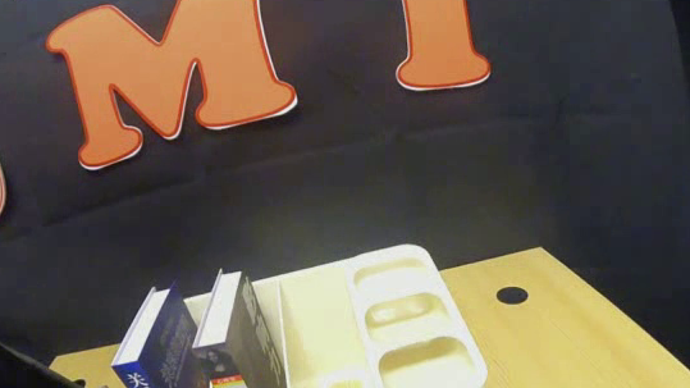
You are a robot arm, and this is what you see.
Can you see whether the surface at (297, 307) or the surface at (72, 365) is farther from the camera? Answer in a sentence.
Of the surface at (297, 307) and the surface at (72, 365), the one farther from the camera is the surface at (72, 365).
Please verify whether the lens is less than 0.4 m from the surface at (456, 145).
no
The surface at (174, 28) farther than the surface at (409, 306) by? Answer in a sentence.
With the surface at (409, 306) set to zero depth, the surface at (174, 28) sits at 0.105 m.
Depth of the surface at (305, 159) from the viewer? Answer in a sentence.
The estimated depth of the surface at (305, 159) from the camera is 0.617 m.
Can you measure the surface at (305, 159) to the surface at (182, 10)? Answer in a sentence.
The distance of the surface at (305, 159) from the surface at (182, 10) is about 0.325 m.
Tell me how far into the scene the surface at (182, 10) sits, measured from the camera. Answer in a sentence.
The z-distance from the camera to the surface at (182, 10) is 0.500 m.
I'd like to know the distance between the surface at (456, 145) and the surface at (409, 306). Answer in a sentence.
The distance of the surface at (456, 145) from the surface at (409, 306) is about 0.343 m.
